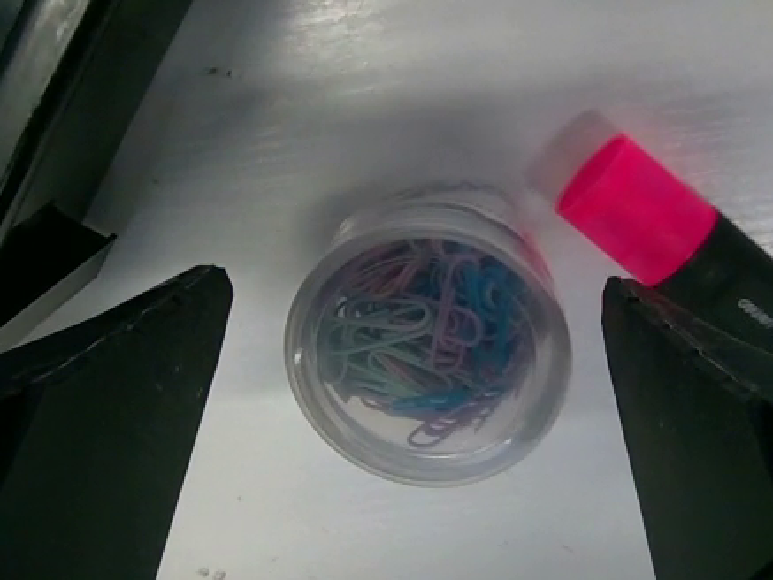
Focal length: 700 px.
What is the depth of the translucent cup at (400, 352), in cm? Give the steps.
True span ≈ 6.0 cm
Endpoints: (292, 389), (557, 301)
Span in the image = sqrt((557 - 292)^2 + (389 - 301)^2) = 279 px
Distance = focal length * true span / span in the image = 700 * 6.0 / 279 = 15.1 cm
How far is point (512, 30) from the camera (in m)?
0.171
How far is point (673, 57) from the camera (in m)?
0.174
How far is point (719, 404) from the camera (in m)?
0.087
